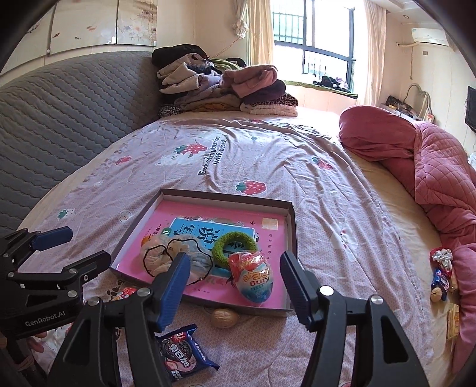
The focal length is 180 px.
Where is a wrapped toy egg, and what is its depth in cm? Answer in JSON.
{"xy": [253, 278], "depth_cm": 21.7}
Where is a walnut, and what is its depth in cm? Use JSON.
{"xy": [225, 318], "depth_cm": 19.8}
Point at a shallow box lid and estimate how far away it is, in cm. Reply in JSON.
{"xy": [293, 226], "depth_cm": 32.0}
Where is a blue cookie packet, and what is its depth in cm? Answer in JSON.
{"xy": [184, 353], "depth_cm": 15.9}
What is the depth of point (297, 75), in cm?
223.5
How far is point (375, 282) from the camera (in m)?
0.24
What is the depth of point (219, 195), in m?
0.39
